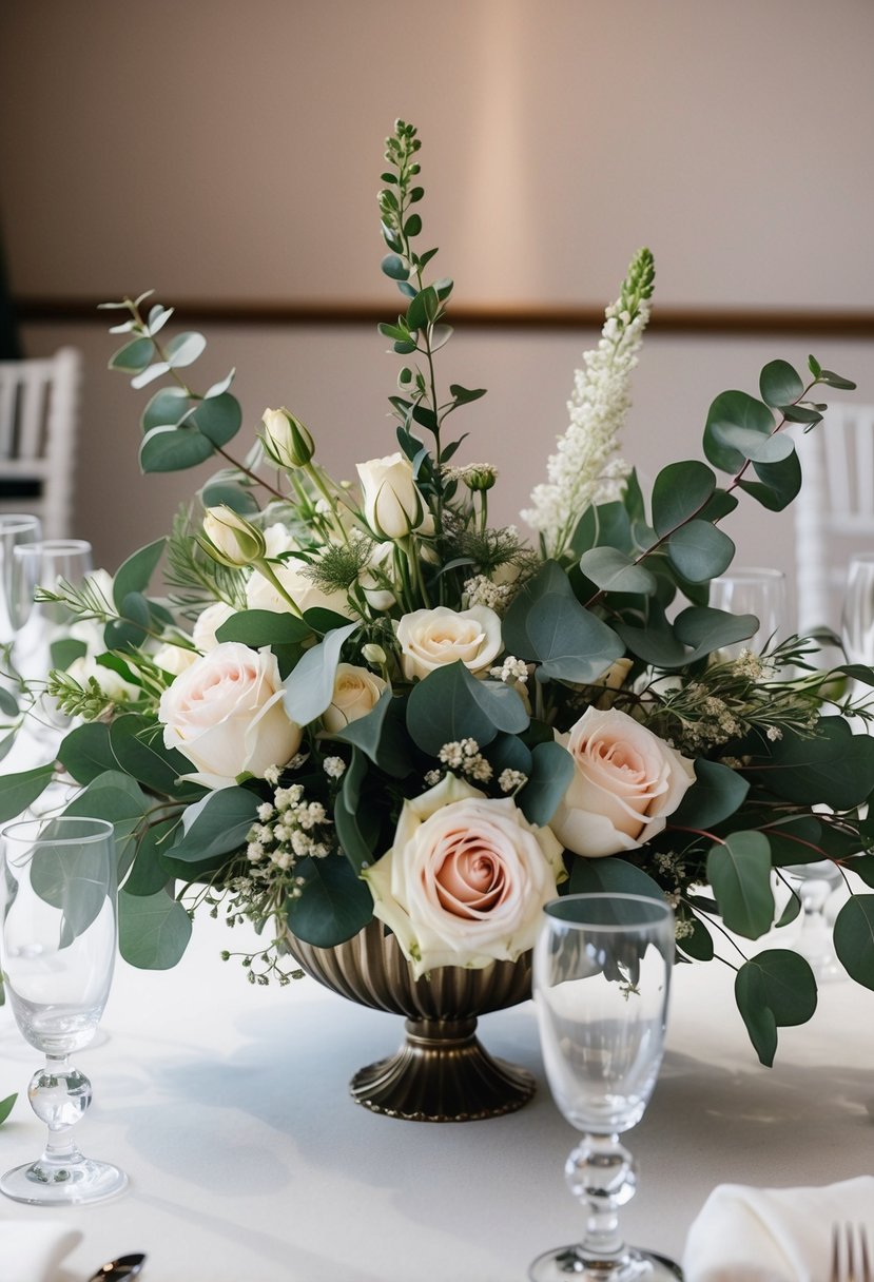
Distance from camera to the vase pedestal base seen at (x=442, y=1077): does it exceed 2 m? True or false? False
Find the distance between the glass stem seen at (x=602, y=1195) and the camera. 1.09 m
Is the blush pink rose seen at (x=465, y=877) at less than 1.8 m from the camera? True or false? True
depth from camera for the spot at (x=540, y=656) 1.25 m
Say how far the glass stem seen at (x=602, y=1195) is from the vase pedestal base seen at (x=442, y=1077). 0.24 m
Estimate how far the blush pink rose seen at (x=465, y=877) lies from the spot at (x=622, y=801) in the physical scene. 0.09 m
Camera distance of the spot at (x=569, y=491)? 1.36 m
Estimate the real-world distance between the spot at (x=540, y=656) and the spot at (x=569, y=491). 0.15 m
